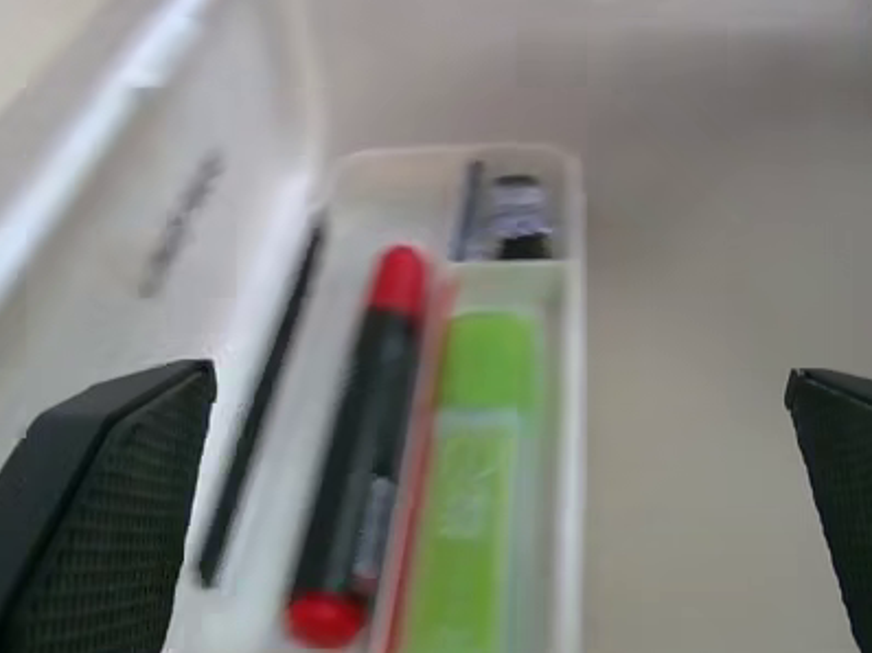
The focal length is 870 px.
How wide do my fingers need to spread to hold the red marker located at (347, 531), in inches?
In reality, the red marker located at (347, 531) is 0.7 in wide.
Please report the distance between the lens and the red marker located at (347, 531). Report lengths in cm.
In camera coordinates, the red marker located at (347, 531) has a depth of 19.5 cm.
